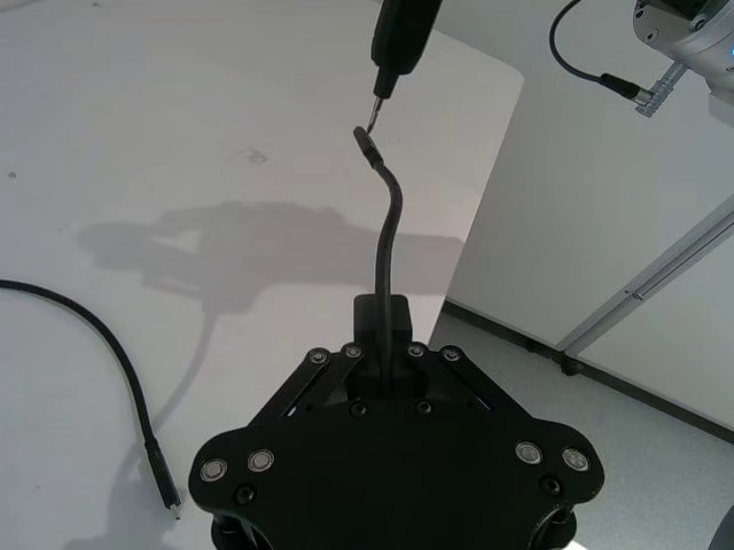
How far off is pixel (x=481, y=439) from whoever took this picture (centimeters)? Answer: Seen from the camera, pixel (x=481, y=439) lies at a depth of 10.6 cm.
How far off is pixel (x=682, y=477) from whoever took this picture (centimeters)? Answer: Seen from the camera, pixel (x=682, y=477) lies at a depth of 123.7 cm.
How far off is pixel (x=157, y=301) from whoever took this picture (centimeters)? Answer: Seen from the camera, pixel (x=157, y=301) lies at a depth of 29.9 cm.
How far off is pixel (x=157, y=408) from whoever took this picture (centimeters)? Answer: Seen from the camera, pixel (x=157, y=408) lies at a depth of 25.9 cm.
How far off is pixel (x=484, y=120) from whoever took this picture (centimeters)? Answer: Seen from the camera, pixel (x=484, y=120) lies at a depth of 56.4 cm.
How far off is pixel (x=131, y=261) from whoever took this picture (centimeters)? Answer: Seen from the camera, pixel (x=131, y=261) lies at a depth of 31.2 cm.
